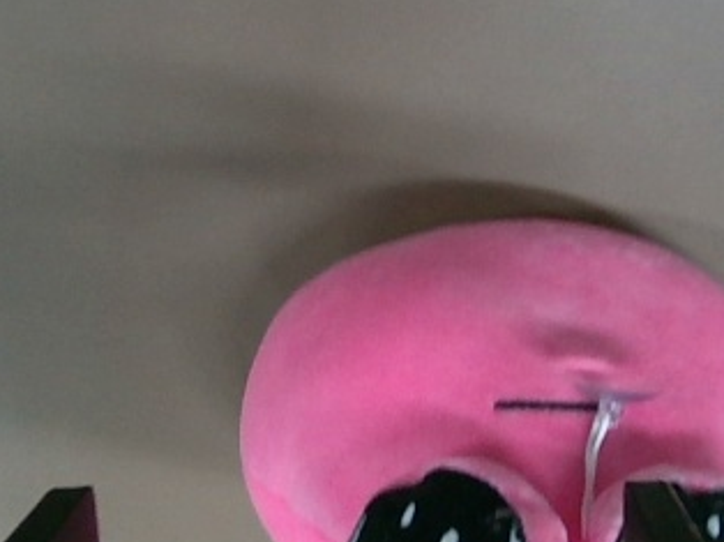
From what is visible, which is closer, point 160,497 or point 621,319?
point 621,319

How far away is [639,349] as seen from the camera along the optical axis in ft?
0.830

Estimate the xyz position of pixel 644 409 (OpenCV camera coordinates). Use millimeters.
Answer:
(76, 37, 239)

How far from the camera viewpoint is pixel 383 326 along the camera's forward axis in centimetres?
26.3

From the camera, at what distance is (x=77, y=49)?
32.7cm

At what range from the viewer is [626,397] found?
24.0cm

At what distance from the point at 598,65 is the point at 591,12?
0.019 metres

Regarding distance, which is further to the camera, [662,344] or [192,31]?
[192,31]

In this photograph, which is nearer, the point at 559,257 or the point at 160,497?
the point at 559,257

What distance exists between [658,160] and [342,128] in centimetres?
11.8

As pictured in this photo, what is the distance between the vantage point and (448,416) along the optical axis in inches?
9.48

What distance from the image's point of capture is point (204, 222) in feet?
1.163

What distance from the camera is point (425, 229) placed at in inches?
13.64

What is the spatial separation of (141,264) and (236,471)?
0.352ft

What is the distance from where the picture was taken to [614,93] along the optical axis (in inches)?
12.33

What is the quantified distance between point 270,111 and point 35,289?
128 mm

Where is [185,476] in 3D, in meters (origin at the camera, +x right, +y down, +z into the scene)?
(-0.078, 0.090, 0.416)

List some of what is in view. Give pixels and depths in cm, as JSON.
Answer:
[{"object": "toy", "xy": [531, 457], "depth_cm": 23.0}]
